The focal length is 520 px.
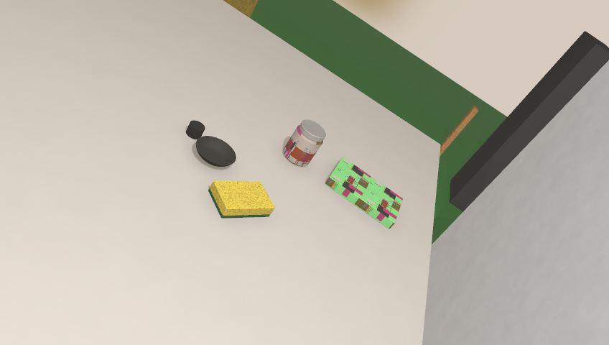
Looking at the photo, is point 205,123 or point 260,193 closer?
point 260,193

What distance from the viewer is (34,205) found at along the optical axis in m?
0.778

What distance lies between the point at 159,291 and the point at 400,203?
70.0cm

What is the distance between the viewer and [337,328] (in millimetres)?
905

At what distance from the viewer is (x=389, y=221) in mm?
1216

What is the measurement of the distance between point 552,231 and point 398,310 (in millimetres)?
502

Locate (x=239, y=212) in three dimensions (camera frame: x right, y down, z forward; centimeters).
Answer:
(-12.3, 7.5, 97.5)

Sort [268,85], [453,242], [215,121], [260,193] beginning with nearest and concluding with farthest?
[260,193], [215,121], [268,85], [453,242]

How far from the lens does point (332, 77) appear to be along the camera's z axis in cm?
175.1

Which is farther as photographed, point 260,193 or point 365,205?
point 365,205

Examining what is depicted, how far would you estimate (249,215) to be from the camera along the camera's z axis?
3.282 ft

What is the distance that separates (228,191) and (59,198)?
295mm

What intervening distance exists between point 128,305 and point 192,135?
44.9 cm

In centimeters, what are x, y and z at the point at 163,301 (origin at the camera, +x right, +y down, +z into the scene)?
(-21.0, 19.2, 76.8)

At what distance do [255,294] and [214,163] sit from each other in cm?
29.8

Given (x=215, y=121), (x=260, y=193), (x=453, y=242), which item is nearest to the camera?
(x=260, y=193)

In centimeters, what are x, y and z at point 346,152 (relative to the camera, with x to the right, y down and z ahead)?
(11.4, -5.4, 140.2)

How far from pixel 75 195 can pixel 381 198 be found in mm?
707

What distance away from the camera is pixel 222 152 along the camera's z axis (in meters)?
1.106

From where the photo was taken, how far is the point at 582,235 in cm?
114.2

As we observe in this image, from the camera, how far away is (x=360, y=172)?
130.7 cm

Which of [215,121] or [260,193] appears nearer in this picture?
[260,193]

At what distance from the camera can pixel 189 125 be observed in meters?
1.094
